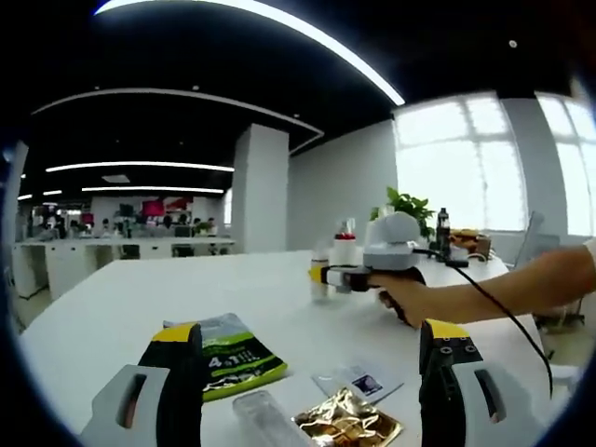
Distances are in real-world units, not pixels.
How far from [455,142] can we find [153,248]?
3.61m

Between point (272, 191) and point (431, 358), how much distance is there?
9.780 ft

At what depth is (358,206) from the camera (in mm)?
2705

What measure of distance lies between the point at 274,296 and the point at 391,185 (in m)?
2.39

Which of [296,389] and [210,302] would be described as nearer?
[296,389]

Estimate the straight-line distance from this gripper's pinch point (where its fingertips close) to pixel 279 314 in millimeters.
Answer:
193

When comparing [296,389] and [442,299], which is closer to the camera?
[296,389]

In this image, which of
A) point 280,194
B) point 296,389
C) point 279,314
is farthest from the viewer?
point 280,194

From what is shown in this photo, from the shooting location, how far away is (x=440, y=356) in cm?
6.1

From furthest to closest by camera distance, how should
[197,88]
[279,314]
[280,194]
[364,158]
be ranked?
[280,194] → [364,158] → [197,88] → [279,314]

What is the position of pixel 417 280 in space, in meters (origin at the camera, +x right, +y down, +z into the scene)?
(0.148, 0.061, 0.231)

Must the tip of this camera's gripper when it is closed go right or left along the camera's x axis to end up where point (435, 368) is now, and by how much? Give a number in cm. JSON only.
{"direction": "right", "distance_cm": 5.6}

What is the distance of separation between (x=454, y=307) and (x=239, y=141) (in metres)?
3.58

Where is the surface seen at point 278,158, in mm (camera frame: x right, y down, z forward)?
(-451, -1216, 2959)

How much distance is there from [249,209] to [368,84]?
2.36m

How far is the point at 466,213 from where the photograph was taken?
161.4 cm

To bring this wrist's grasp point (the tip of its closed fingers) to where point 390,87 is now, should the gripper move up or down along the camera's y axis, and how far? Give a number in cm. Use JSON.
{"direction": "up", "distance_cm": 172.6}

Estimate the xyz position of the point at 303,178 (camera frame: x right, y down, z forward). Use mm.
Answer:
(-78, -1079, 3644)

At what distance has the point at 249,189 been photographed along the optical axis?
8.810 feet

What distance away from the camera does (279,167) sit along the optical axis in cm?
296.6

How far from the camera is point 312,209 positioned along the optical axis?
11.171 feet

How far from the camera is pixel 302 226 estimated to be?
3.58 m

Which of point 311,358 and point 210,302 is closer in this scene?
point 311,358

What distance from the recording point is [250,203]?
8.864 feet

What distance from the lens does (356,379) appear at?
144mm

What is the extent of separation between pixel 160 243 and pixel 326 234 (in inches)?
94.22

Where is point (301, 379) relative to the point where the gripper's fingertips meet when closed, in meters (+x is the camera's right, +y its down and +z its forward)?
(-0.003, 0.082, 0.022)
